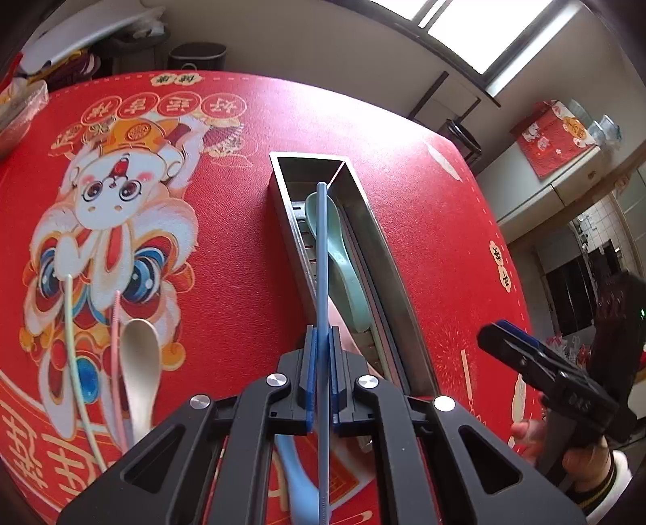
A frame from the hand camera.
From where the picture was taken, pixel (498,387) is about 0.283m away.
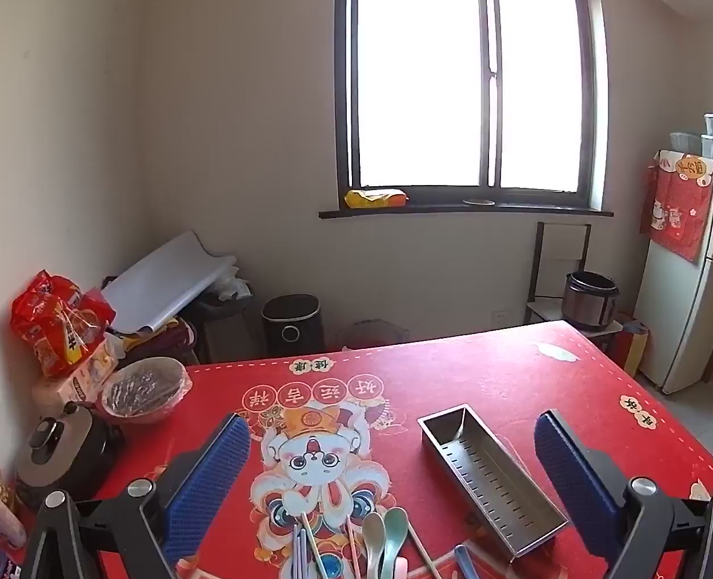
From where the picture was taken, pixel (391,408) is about 0.627m away.
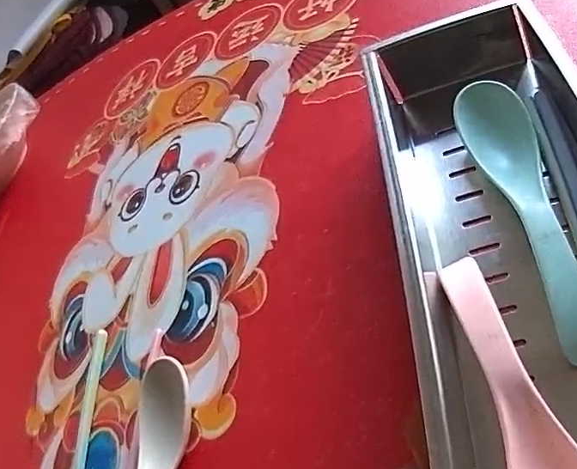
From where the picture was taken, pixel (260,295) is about 0.278m away.
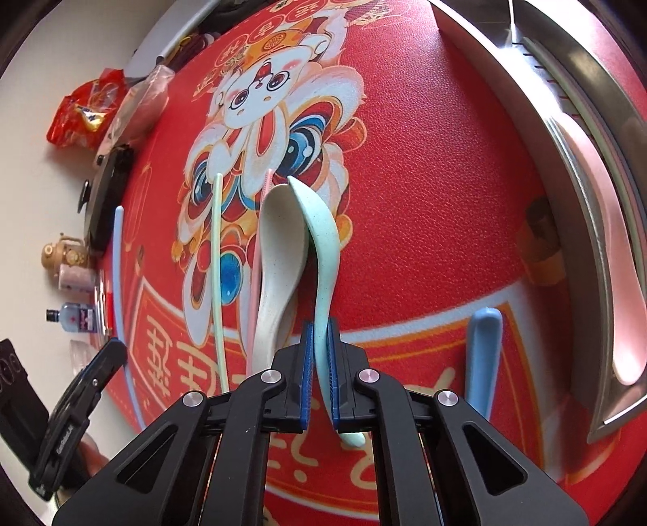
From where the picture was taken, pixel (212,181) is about 0.210m away.
